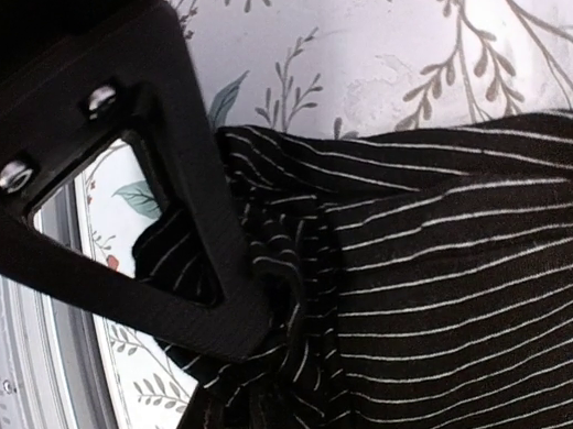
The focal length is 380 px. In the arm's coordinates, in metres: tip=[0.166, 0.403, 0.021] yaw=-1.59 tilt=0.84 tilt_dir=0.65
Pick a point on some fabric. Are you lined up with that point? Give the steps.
Fabric: pixel (418, 262)
Spot straight below the gripper: (258, 374)
Offset right in the picture ≈ 0.046 m
Offset up in the picture ≈ 0.031 m
Picture right, in the arm's axes = (cos(yaw), sin(yaw)) = (cos(-1.59), sin(-1.59)) = (-0.019, -1.000)
Picture up, in the arm's axes = (-sin(yaw), cos(yaw)) = (1.000, -0.019)
Move = offset right * picture right + offset up * picture up = 0.046 * (-0.019, -1.000) + 0.031 * (1.000, -0.019) = (0.030, -0.047) m
Target = tip + move = (0.166, 0.403) + (0.030, -0.047) = (0.196, 0.356) m
Distance to move = sqrt(0.030^2 + (-0.047)^2) = 0.056 m
Lined up (within 0.02 m)? 0.056 >= 0.02, so no
